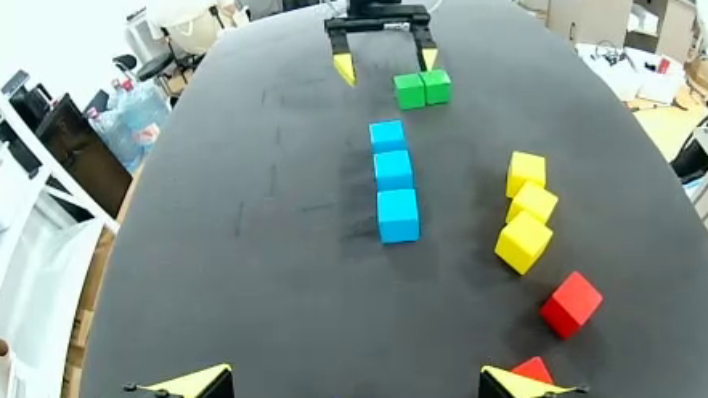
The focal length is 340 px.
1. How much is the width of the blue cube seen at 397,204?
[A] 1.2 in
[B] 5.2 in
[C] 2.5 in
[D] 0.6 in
[A] 1.2 in
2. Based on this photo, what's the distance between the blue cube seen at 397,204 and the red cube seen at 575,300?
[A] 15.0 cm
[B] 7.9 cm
[A] 15.0 cm
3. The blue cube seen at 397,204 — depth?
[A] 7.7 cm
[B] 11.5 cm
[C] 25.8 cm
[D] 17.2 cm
[C] 25.8 cm
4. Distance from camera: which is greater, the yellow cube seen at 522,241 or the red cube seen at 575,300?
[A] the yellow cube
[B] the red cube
[A] the yellow cube
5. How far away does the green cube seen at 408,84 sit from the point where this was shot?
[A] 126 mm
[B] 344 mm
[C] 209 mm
[B] 344 mm
